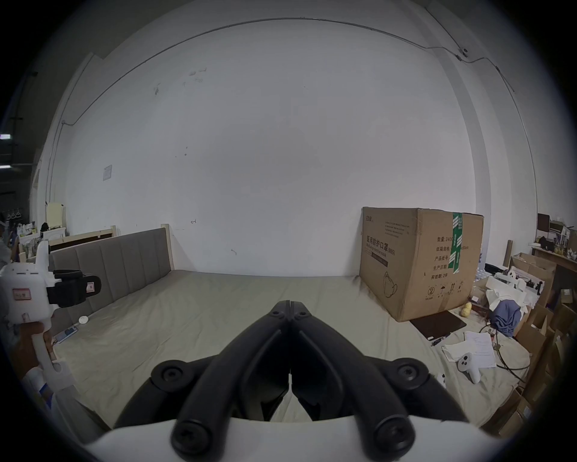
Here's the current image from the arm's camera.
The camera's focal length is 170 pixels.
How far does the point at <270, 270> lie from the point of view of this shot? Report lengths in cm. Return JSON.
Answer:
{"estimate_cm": 122}
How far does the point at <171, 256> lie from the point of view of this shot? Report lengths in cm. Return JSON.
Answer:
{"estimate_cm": 124}
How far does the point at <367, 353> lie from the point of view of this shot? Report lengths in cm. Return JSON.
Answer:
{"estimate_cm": 45}
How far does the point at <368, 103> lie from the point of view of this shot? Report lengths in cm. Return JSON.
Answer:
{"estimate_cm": 101}
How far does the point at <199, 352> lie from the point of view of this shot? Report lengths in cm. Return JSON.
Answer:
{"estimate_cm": 44}
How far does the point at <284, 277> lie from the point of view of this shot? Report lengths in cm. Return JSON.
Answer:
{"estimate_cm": 117}
